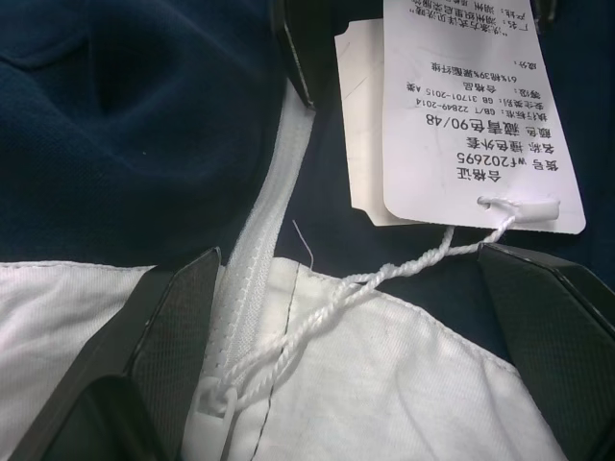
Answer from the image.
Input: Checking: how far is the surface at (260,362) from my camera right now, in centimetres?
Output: About 9.1 centimetres
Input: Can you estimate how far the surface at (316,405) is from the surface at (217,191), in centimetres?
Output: About 6.1 centimetres
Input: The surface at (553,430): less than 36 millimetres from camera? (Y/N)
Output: N
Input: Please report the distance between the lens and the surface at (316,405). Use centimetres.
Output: About 8.9 centimetres
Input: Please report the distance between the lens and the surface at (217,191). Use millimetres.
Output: About 106 millimetres
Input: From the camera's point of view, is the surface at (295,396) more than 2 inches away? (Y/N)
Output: Y
